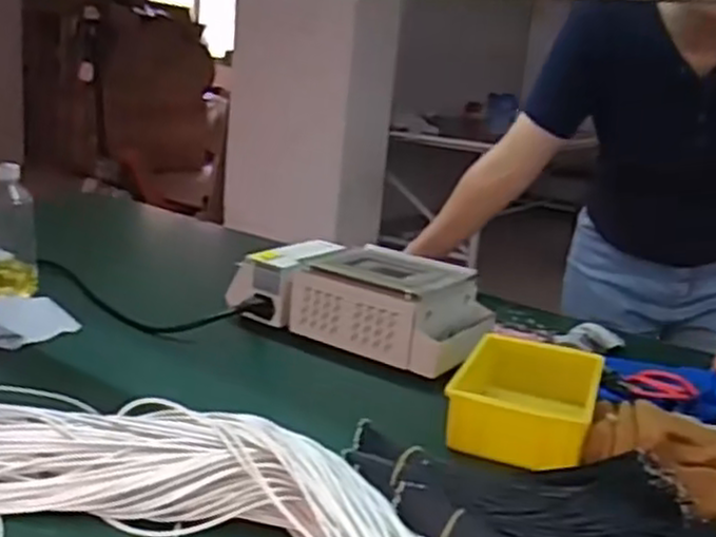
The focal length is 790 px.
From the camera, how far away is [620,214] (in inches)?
51.08

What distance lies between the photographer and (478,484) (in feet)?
2.189

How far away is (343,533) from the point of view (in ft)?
1.730

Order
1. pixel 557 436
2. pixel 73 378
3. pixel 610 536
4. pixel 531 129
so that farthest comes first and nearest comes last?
pixel 531 129 → pixel 73 378 → pixel 557 436 → pixel 610 536

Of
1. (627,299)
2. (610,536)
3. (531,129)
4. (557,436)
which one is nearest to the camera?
(610,536)

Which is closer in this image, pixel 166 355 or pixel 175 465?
pixel 175 465

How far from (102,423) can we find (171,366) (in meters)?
0.379

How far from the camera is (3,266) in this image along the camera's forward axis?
1077mm

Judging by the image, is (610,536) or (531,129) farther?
(531,129)

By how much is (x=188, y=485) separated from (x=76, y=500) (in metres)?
0.086

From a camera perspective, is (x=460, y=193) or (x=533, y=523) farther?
(x=460, y=193)

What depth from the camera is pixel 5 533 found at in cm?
56.0

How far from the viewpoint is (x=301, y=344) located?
3.360 ft

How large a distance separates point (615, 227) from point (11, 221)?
36.70 inches

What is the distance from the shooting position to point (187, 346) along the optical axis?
103.3 centimetres

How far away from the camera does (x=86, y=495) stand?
0.595 m

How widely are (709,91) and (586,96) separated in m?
0.163

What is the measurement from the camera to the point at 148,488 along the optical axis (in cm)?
59.6

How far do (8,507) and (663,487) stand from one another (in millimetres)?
512

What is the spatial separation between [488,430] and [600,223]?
2.225 ft

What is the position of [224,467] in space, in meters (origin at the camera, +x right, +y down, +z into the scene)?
(-0.102, 0.152, 0.596)

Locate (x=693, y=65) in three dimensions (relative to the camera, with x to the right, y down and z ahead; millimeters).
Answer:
(440, -266, 1058)

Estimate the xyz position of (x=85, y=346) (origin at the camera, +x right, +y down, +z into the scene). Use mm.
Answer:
(-341, 98, 975)
